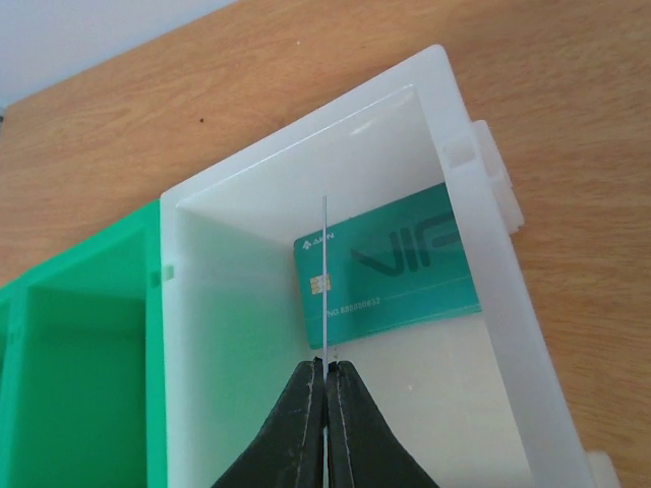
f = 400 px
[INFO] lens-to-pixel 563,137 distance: 6.3 inches.
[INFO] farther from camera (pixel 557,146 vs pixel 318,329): Pixel 318,329.
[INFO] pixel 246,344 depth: 6.5 inches.
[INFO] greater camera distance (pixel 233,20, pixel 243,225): Pixel 233,20.
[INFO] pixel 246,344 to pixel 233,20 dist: 9.8 inches.
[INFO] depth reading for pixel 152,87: 13.4 inches.
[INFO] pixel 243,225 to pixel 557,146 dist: 5.3 inches.
